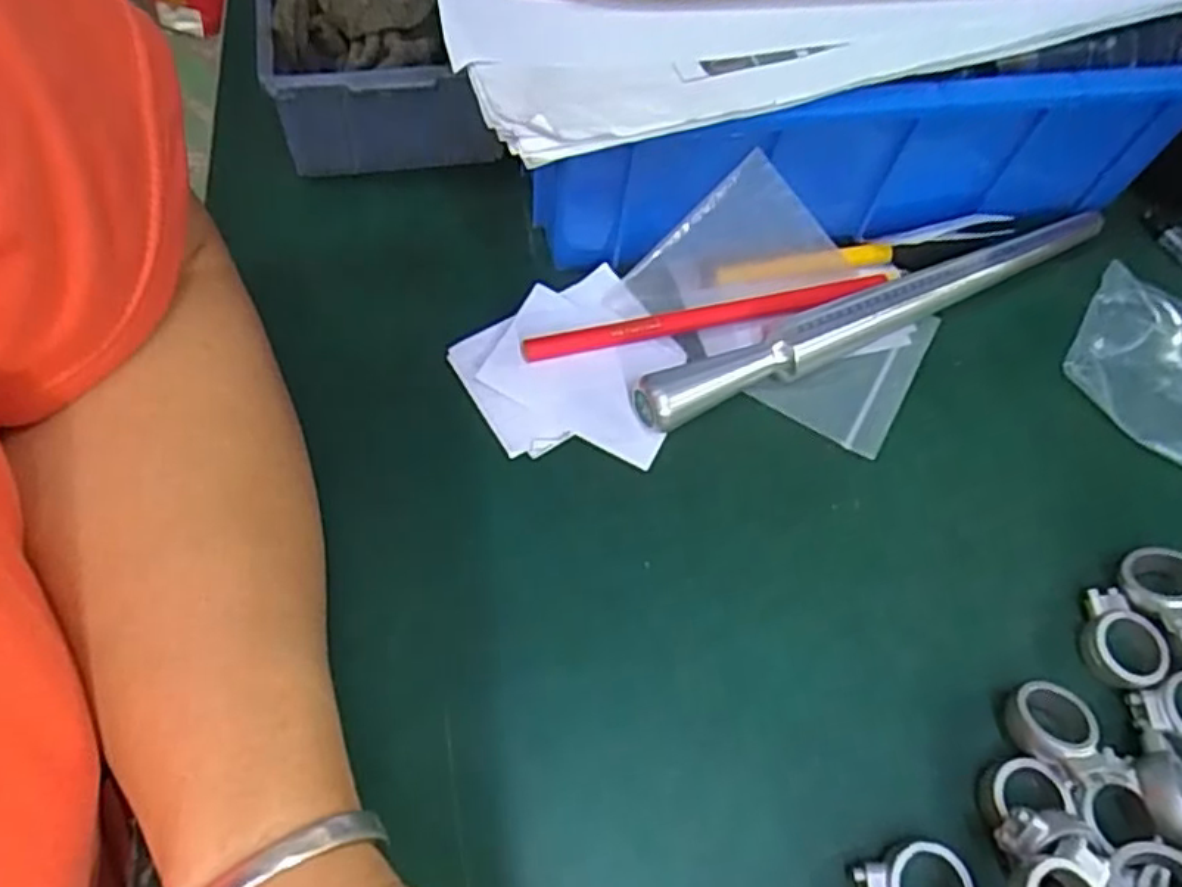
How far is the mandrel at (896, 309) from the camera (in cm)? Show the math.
Edges: (635, 412), (1104, 219)
True span across the line of sight ≈ 20.6 cm
Span in pixels = √((1104 − 635)² + (412 − 219)²) = 507 px
Focal length ≈ 820 px
Distance from the camera = focal length × true span ÷ span in pixels = 820 × 20.6 ÷ 507 = 33.3 cm
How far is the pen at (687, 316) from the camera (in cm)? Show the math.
Edges: (521, 352), (888, 280)
True span across the line of sight ≈ 15.0 cm
Span in pixels = √((888 − 521)² + (352 − 280)²) = 374 px
Distance from the camera = focal length × true span ÷ span in pixels = 820 × 15.0 ÷ 374 = 32.9 cm
